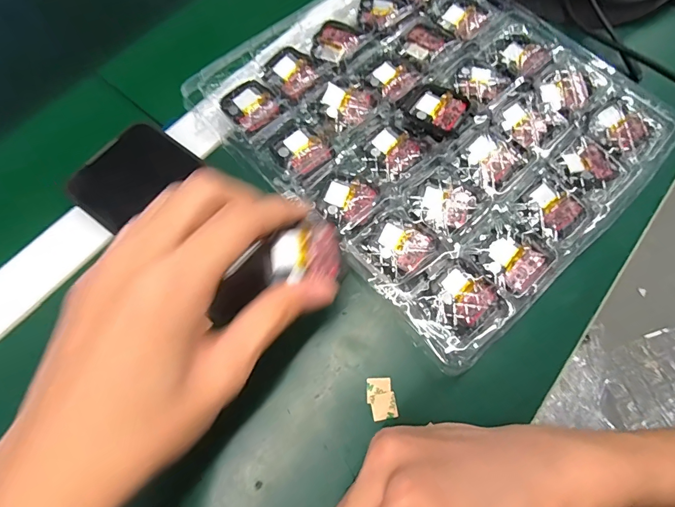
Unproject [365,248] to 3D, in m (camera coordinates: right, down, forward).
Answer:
(0.019, -0.004, 0.271)

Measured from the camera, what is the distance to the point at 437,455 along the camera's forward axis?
184 mm

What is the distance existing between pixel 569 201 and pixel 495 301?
0.098 m

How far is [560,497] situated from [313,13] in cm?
37.4

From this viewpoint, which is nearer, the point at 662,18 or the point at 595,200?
the point at 595,200

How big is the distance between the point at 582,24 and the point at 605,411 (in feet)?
2.749

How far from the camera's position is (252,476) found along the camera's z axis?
0.801ft

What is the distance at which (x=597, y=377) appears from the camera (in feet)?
2.872

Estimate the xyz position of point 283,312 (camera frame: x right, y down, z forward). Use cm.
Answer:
(-2.6, 2.8, 19.8)

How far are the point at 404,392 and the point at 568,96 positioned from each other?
0.259 metres

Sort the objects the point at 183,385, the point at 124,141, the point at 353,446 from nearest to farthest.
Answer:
the point at 183,385, the point at 353,446, the point at 124,141

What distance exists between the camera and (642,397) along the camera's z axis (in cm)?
88.1

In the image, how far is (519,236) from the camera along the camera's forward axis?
0.267 m

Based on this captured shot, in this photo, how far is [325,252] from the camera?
8.78 inches

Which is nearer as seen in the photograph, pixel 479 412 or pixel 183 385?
pixel 183 385

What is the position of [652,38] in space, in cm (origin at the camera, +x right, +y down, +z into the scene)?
(31.5, -21.4, 37.2)

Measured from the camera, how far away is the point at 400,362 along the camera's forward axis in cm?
26.0

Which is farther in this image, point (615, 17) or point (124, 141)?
point (615, 17)

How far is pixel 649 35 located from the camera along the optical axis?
0.375 meters

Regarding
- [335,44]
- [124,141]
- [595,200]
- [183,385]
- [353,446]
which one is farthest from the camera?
[335,44]

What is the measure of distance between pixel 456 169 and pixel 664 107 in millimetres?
169

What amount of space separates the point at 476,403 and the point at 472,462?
71mm

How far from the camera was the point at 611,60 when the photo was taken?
0.331 meters
